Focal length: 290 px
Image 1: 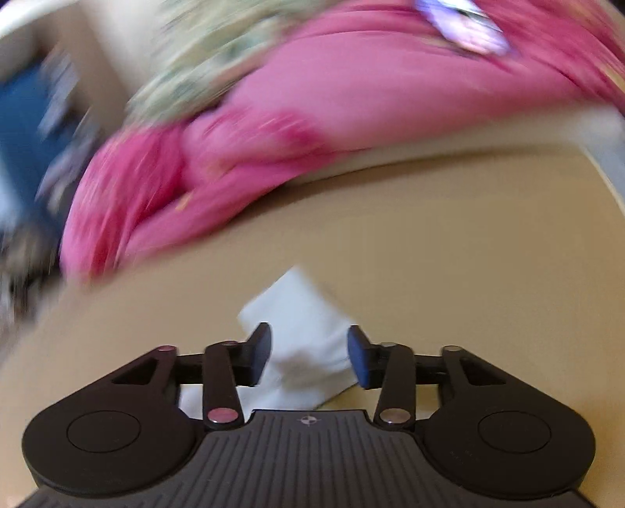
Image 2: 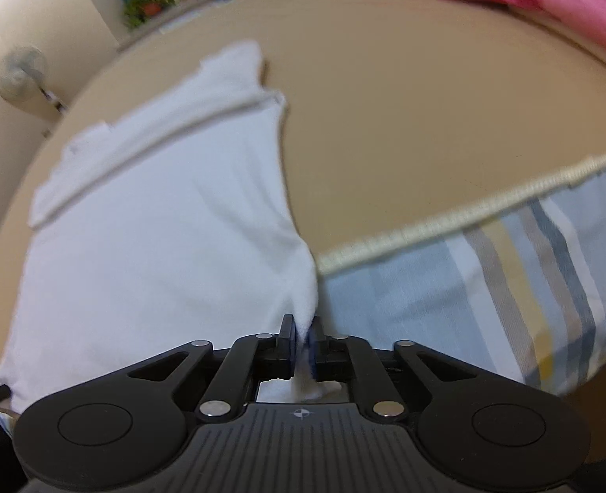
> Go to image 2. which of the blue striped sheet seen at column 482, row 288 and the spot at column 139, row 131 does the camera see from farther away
spot at column 139, row 131
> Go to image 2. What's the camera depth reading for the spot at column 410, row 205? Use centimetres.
21.8
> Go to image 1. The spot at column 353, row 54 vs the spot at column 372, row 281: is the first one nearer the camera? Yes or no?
No
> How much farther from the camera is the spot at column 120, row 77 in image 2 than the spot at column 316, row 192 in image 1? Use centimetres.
35.6
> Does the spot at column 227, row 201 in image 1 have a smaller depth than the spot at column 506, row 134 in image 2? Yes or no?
No
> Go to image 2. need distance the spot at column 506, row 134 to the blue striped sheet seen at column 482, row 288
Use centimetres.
17.6
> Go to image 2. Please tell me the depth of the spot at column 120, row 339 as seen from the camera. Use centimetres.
22.3
